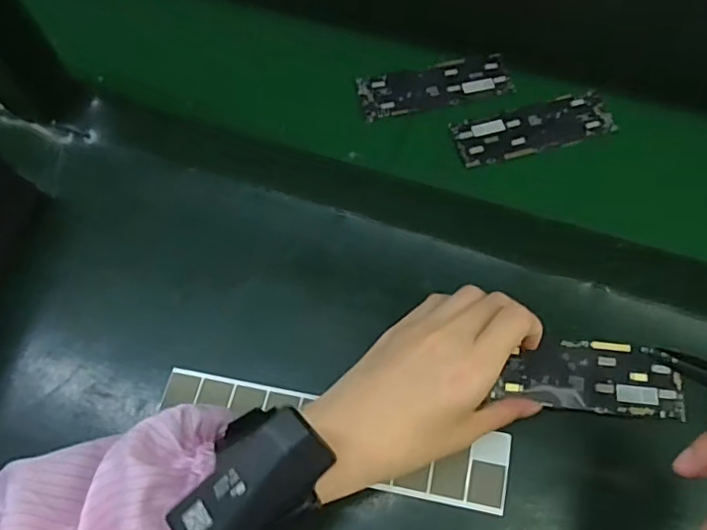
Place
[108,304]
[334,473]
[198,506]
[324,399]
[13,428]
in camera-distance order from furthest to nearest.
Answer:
1. [108,304]
2. [13,428]
3. [324,399]
4. [334,473]
5. [198,506]

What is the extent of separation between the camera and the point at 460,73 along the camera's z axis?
0.460 meters

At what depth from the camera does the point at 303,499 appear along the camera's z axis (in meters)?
0.249

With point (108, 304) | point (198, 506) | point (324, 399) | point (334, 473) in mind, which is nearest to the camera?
point (198, 506)

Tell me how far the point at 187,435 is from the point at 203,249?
15.2cm

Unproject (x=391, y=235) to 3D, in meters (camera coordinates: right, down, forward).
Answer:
(0.027, -0.021, 0.396)

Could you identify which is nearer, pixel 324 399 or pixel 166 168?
pixel 324 399

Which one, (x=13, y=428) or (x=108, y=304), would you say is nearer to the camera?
(x=13, y=428)

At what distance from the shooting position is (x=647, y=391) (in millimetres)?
339

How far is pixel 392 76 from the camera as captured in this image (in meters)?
0.466

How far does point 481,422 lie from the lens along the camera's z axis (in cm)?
30.4

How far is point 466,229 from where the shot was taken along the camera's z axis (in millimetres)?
404

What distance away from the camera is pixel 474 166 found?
0.424 metres

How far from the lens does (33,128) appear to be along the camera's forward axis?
460 millimetres

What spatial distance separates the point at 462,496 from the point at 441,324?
10.8cm

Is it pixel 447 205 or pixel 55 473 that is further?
pixel 447 205

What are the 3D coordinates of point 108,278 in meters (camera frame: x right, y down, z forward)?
(-0.171, 0.010, 0.405)

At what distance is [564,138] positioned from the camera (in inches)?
16.82

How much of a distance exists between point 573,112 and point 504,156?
7.0 cm

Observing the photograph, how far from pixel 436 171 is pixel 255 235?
14.1 cm

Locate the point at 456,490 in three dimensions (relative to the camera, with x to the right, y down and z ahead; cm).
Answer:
(6.1, 13.3, 32.9)

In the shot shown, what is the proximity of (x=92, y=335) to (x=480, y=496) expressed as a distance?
272 mm

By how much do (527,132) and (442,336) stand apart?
0.698ft
